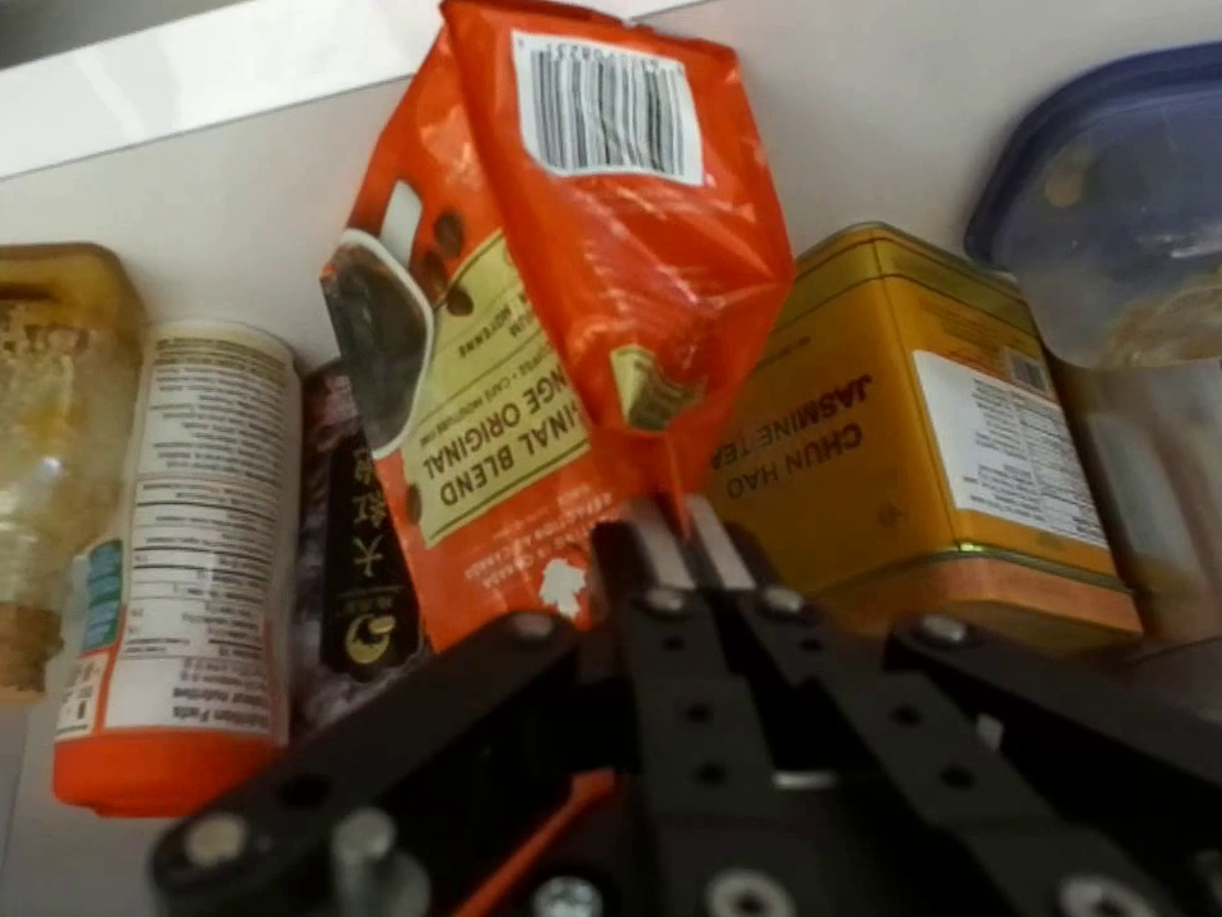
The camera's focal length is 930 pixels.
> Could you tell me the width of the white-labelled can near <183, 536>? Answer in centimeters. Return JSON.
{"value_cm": 6}
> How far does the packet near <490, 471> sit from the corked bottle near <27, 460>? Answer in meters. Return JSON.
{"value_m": 0.13}
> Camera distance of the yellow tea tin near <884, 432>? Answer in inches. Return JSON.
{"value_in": 10}
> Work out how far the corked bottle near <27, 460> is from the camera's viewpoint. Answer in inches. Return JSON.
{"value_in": 9}
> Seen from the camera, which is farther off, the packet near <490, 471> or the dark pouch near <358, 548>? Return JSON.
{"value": "dark pouch"}
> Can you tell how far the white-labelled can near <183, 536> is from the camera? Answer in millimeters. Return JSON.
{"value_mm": 256}
